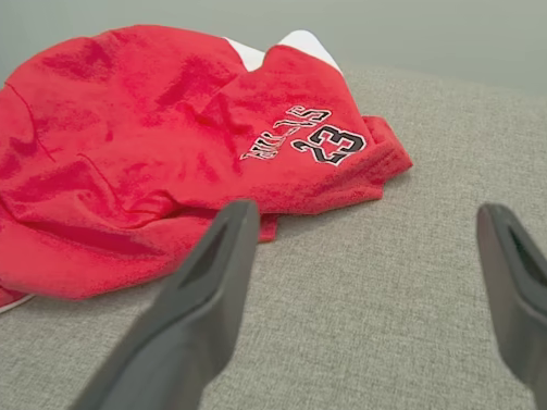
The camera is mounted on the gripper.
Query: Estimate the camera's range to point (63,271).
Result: about 22.9 cm
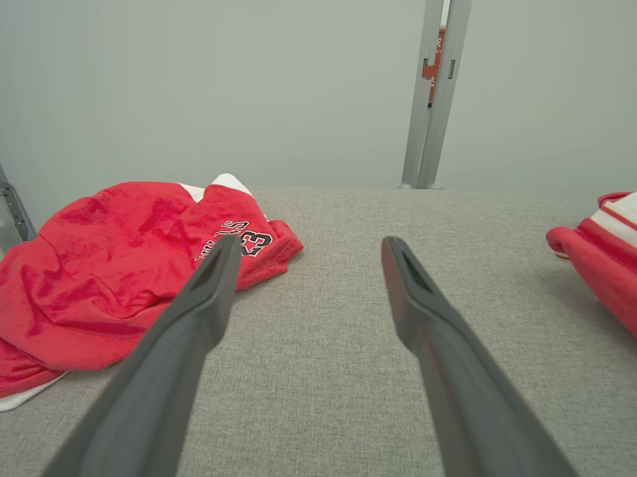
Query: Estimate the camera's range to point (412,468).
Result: about 17.7 cm
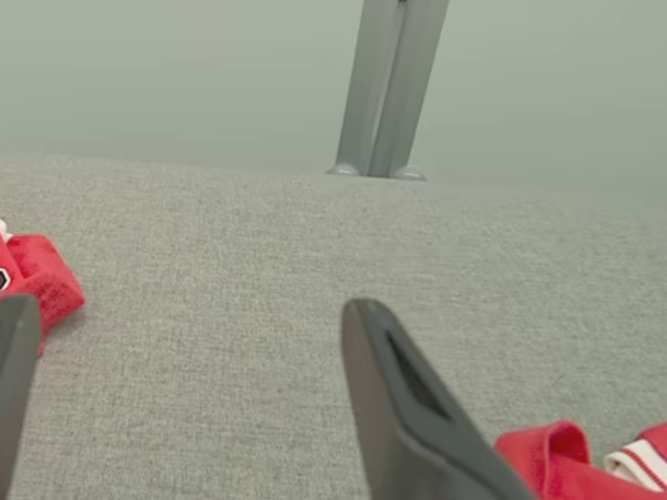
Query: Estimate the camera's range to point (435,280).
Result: about 34.5 cm
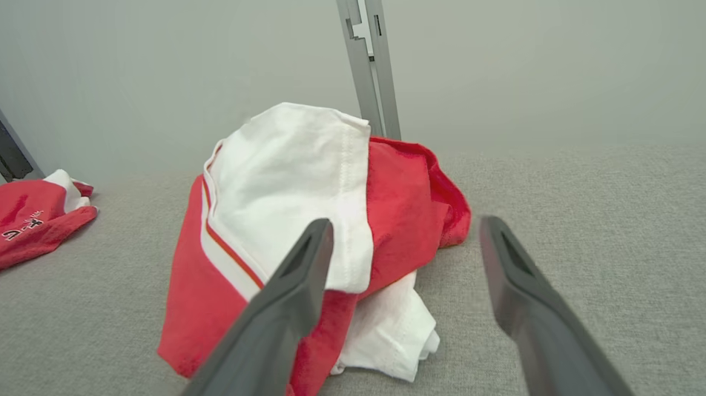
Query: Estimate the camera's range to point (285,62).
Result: about 74.1 cm
